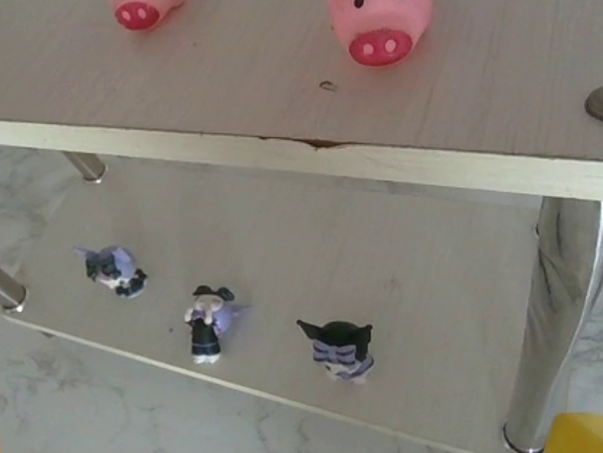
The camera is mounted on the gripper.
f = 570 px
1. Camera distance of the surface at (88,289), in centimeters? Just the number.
52.3
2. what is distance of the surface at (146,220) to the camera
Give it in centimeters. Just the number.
55.8
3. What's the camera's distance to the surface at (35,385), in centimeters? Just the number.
55.3
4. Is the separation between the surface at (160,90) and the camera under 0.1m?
no
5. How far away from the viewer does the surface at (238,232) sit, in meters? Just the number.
0.519
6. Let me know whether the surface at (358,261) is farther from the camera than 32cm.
yes
